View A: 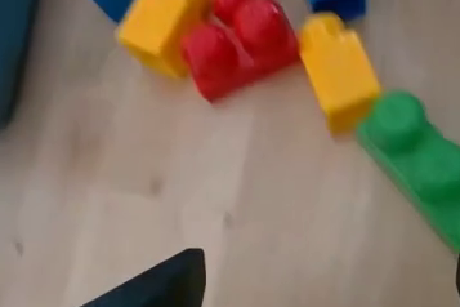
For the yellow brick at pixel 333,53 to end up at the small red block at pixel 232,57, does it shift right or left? left
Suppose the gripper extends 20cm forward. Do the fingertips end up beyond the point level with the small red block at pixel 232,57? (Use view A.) yes
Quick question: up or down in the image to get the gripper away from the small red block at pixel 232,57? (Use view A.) down
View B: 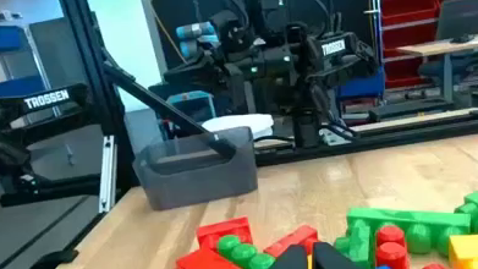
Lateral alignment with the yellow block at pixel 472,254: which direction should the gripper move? right
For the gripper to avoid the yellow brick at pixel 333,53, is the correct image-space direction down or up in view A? down
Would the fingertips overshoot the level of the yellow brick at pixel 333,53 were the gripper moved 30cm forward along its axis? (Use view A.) yes
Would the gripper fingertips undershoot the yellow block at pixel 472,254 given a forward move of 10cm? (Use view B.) yes
